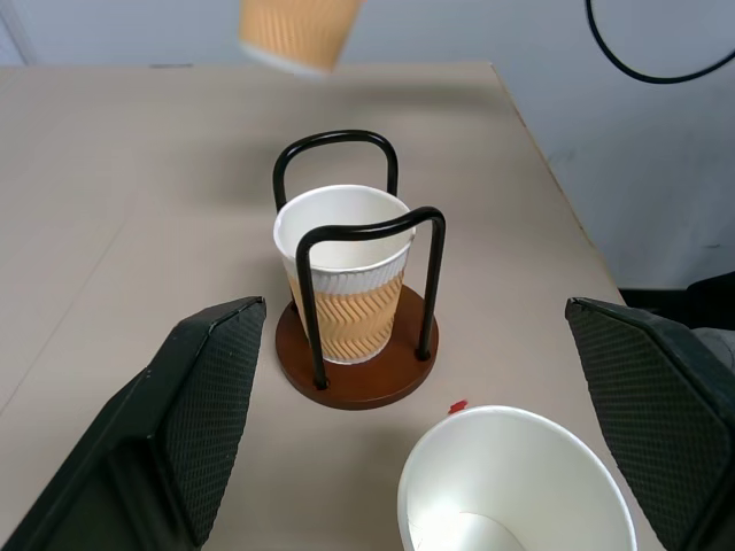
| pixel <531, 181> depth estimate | 0.422 m |
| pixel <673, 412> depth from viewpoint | 0.068 m |
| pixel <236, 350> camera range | 0.086 m |
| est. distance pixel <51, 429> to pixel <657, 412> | 0.290 m |
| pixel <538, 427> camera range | 0.168 m |
